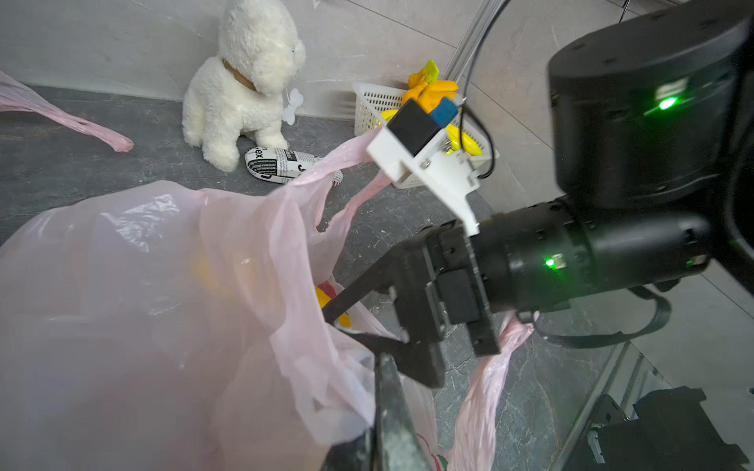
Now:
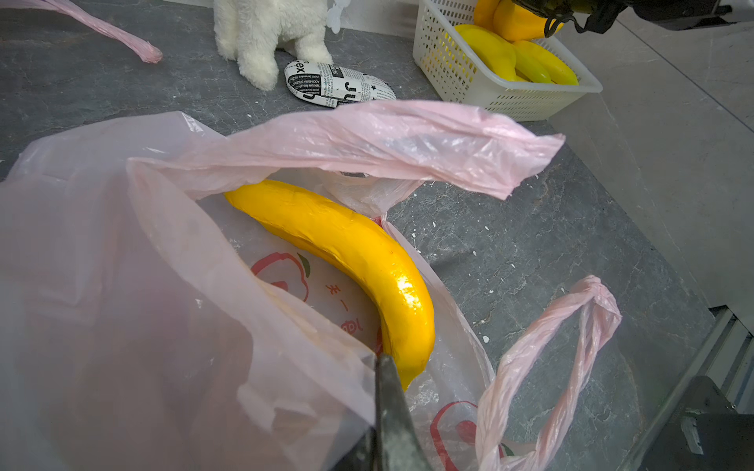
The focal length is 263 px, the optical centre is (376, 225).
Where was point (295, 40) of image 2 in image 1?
[255, 131]
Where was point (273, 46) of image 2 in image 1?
[235, 137]
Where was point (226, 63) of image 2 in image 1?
[191, 149]
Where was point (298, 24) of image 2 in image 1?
[258, 121]
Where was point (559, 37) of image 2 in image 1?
[468, 122]
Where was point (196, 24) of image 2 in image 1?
[164, 116]
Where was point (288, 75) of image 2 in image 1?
[247, 160]
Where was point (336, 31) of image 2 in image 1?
[291, 123]
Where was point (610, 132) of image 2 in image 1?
[519, 195]
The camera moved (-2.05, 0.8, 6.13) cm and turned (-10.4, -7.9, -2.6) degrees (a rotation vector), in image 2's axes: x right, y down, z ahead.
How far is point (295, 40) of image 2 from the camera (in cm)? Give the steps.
In image 1: (255, 131)
Lens distortion: small, but non-square pixels can throw off triangulation
Estimated depth ≈ 37.2 cm
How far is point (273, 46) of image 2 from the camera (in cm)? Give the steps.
In image 1: (235, 137)
Lens distortion: small, but non-square pixels can throw off triangulation
Estimated depth ≈ 33.9 cm
